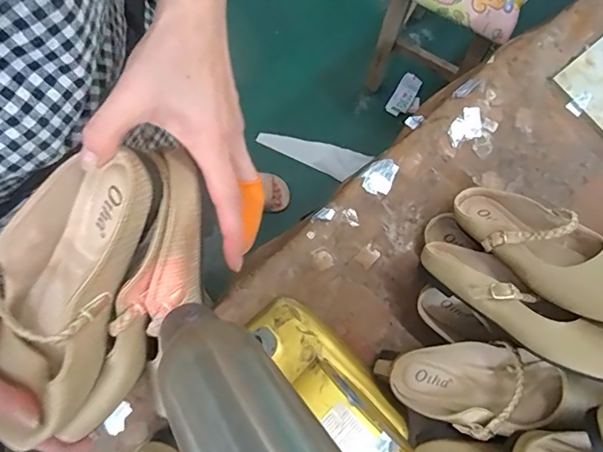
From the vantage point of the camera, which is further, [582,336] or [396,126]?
[396,126]

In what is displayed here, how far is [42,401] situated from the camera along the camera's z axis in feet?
1.084

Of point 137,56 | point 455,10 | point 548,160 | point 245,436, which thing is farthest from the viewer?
point 455,10

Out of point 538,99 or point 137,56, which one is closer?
point 137,56

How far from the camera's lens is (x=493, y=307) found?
43.3 centimetres

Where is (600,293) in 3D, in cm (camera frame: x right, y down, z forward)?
(26.7, 6.1, 40.8)

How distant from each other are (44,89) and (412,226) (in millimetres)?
437

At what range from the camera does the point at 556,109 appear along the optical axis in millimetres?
593

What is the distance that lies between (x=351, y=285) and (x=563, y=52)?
1.359 feet

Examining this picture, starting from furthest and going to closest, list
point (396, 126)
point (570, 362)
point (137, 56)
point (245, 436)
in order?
point (396, 126) > point (570, 362) > point (137, 56) > point (245, 436)

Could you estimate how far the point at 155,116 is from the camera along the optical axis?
28.9 centimetres

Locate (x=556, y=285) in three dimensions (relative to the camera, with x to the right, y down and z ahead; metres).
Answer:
(0.239, 0.056, 0.430)

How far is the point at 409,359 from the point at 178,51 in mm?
366

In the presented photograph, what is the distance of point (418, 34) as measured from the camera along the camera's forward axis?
1.435 m

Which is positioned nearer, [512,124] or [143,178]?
[143,178]

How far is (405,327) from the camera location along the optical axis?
1.866ft

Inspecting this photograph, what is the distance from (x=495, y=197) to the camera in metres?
0.528

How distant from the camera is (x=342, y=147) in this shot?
1.355 m

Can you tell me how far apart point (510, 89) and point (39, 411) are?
0.611m

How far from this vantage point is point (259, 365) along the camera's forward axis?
0.739 feet

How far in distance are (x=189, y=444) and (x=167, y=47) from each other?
0.219 meters

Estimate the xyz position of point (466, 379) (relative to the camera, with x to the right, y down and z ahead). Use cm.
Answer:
(17.1, 15.9, 48.2)

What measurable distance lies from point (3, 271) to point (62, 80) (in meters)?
0.138
